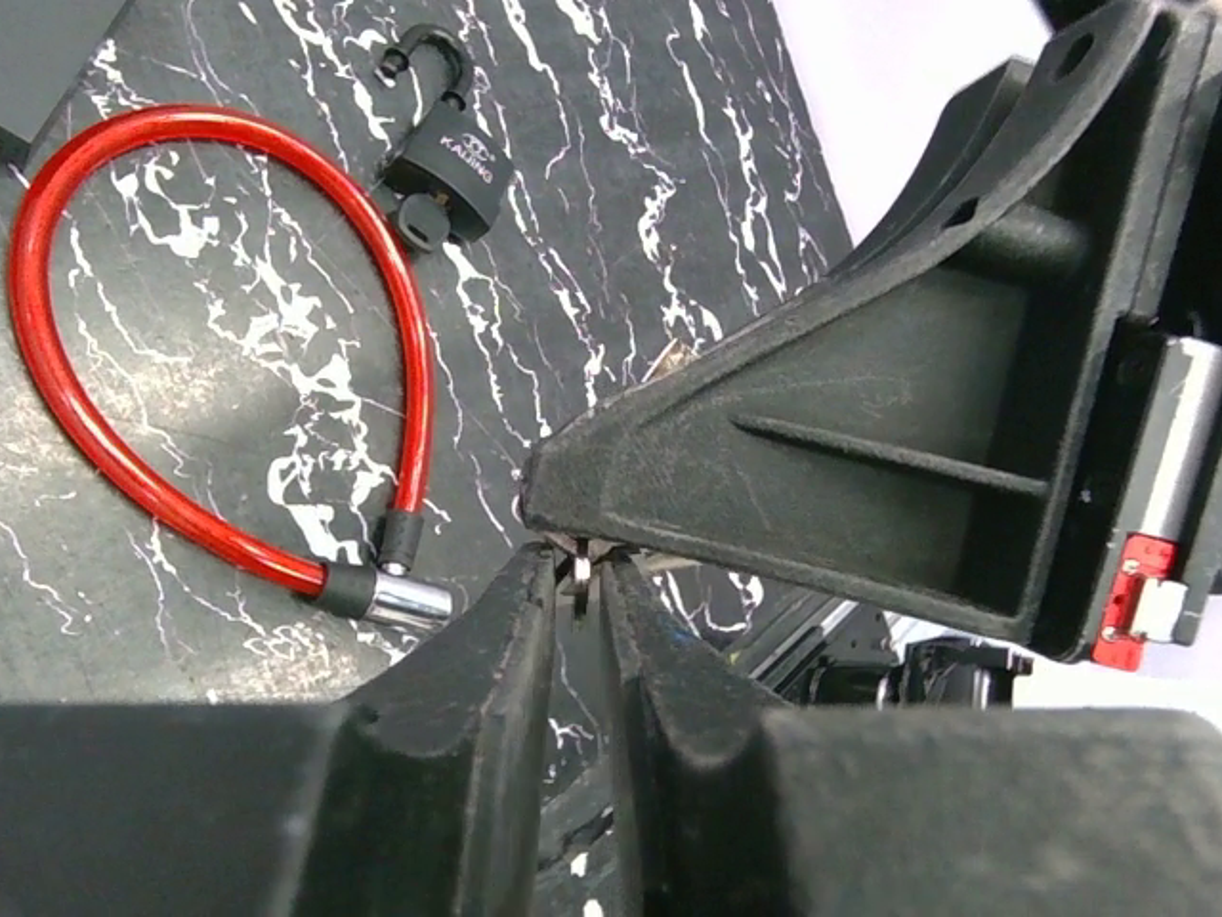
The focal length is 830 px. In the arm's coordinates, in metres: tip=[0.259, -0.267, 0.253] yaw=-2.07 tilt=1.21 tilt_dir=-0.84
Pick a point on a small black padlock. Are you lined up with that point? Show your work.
Small black padlock: at (447, 170)
Going straight down, the gripper lands at: (573, 564)
Error right in the image ~ 0.092 m (measured parallel to the ground, though from here the point appears left of the landing spot)
Error up in the image ~ 0.211 m
Image right, in the arm's axes = (cos(yaw), sin(yaw)) = (cos(-2.07), sin(-2.07)) = (-0.479, -0.878)
Image up, in the arm's axes = (-sin(yaw), cos(yaw)) = (0.878, -0.479)
Move = error right * image right + error up * image up = 0.092 * (-0.479, -0.878) + 0.211 * (0.878, -0.479) = (0.141, -0.182) m
Goal = tip + move = (0.259, -0.267) + (0.141, -0.182) = (0.400, -0.449) m
Distance to move = sqrt(0.141**2 + (-0.182)**2) = 0.230 m
Lined up (within 0.02 m)? 0.230 >= 0.02, so no
